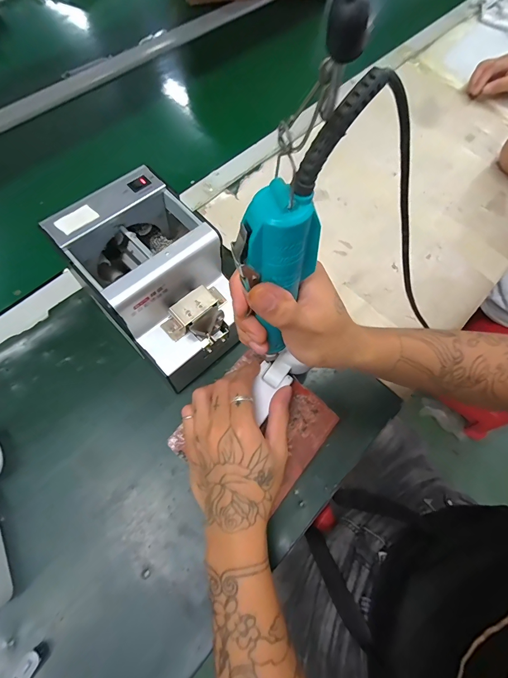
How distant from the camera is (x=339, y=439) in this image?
398 mm

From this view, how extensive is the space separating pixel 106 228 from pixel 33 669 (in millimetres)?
405

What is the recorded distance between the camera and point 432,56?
28.05 inches

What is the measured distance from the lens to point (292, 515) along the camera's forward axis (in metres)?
0.365

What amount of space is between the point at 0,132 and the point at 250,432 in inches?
26.26

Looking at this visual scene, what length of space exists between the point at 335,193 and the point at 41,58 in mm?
847

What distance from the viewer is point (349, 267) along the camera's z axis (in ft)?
1.635

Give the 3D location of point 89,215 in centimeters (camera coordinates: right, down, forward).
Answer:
(-15.6, -11.7, 31.4)

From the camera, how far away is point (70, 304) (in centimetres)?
43.0

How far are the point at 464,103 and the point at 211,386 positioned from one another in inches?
30.37

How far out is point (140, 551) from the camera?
0.341m

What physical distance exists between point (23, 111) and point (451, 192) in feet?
2.466

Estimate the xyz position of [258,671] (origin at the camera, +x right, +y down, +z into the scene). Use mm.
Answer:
(4, 257, 256)

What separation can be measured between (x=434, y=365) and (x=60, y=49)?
113.3 centimetres

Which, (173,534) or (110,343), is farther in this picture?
(110,343)

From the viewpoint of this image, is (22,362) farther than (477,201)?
No

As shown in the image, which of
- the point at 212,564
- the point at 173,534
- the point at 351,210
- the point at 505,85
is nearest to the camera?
the point at 212,564

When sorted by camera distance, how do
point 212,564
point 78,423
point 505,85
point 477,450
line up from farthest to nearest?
point 477,450
point 505,85
point 78,423
point 212,564

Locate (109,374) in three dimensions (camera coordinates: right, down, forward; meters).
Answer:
(-0.181, 0.044, 0.415)

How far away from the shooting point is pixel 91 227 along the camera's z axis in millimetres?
316

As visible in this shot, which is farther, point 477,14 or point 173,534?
point 477,14

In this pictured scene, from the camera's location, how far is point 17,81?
812 millimetres

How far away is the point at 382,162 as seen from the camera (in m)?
0.599
